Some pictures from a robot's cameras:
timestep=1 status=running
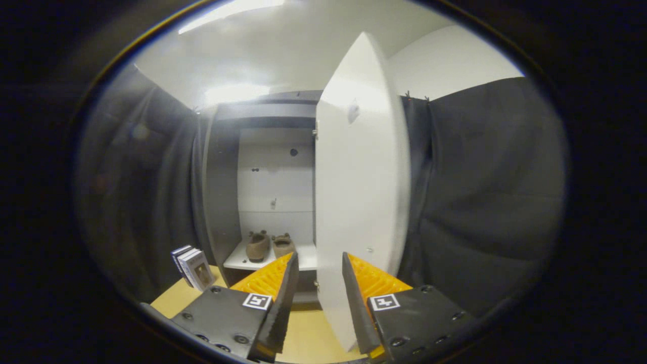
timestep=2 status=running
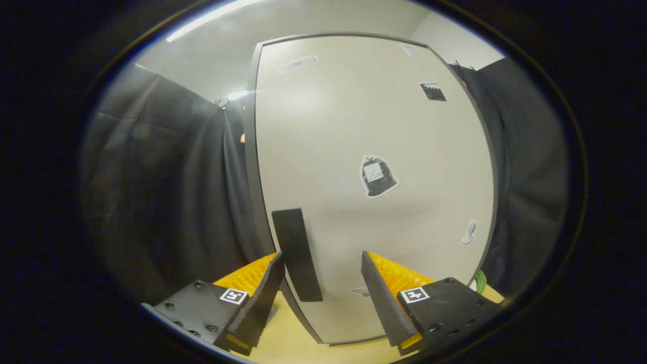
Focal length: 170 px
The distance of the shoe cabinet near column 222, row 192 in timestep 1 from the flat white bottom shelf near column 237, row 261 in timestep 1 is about two hundred ninety-six millimetres.
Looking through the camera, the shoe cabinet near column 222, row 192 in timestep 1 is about five hundred thirty-one millimetres away.
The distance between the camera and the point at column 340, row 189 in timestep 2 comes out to one hundred seventy millimetres.
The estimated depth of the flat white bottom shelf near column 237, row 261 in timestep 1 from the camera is four hundred seventy-nine millimetres.
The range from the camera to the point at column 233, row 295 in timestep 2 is sixty-two millimetres.
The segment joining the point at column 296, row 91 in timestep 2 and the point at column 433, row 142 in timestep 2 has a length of one hundred ninety-one millimetres.
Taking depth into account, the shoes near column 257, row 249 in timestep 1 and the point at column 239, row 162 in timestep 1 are four hundred seventy-one millimetres apart.
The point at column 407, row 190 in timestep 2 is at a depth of one hundred seventy-three millimetres.
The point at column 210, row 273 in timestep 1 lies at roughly six hundred five millimetres from the camera.
